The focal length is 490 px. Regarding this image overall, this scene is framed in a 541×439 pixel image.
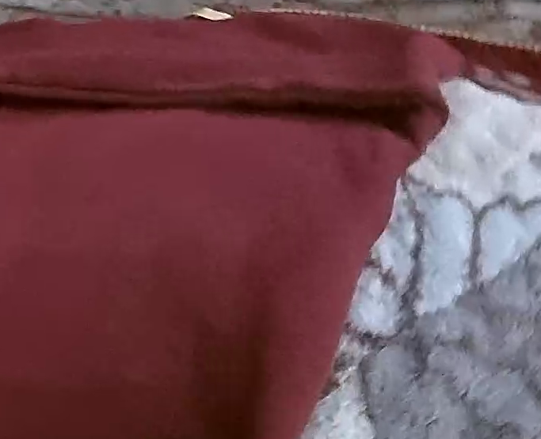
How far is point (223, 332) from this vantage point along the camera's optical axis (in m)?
0.144

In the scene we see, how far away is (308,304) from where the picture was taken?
0.147 meters

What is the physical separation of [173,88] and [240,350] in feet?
0.560

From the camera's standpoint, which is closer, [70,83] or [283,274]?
[283,274]

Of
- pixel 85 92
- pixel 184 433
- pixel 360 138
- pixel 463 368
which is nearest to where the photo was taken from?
pixel 184 433

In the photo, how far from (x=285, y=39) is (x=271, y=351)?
0.231m

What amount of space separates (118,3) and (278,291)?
46.3cm

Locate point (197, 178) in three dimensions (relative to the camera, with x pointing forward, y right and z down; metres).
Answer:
(0.200, -0.029, -0.018)

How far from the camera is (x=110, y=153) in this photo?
0.223 m

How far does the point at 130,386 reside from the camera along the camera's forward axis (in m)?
0.135

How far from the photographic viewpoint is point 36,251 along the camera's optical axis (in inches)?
7.00

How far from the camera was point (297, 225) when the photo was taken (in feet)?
0.568

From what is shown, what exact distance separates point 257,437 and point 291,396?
15mm

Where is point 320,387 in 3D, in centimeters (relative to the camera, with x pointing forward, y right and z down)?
(13.1, 1.4, 4.7)

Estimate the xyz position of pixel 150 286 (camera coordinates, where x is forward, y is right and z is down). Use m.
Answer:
(0.160, -0.040, 0.022)

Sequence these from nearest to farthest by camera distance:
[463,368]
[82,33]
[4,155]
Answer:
[463,368]
[4,155]
[82,33]

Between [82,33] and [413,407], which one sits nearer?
[413,407]

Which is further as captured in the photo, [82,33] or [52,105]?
[82,33]

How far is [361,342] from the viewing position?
0.154 meters

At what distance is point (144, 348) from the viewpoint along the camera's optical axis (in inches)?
5.65

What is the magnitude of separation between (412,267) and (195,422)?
97 millimetres

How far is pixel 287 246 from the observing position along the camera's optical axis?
6.50 inches
